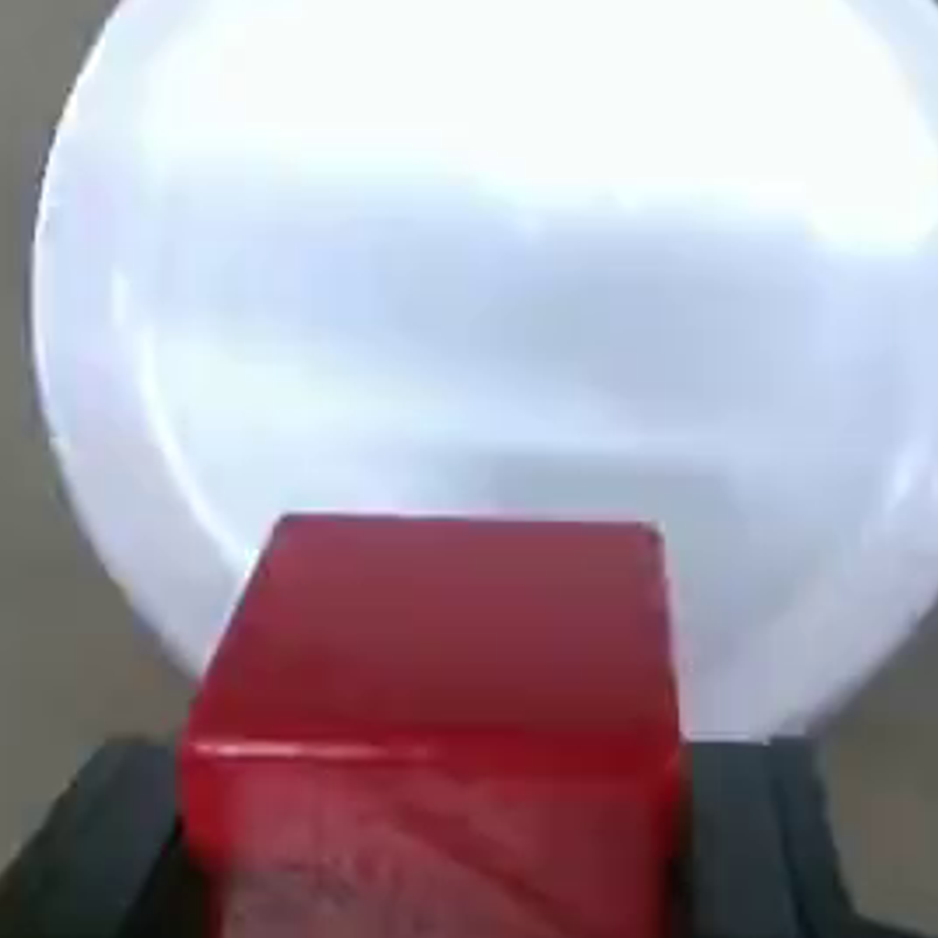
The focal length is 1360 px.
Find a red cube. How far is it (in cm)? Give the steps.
Position in the image: (428, 806)
Endpoints: (182, 810), (679, 824)
Apparent size = √((679 − 182)² + (824 − 810)²) = 497 px
Actual size ≈ 4.4 cm
Distance = focal length × actual size ÷ apparent size = 1360 × 4.4 ÷ 497 = 12.0 cm
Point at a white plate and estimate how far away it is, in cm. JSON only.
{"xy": [526, 180], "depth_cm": 25.5}
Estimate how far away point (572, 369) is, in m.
0.258
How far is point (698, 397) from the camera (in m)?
0.255
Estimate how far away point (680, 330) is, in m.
0.254
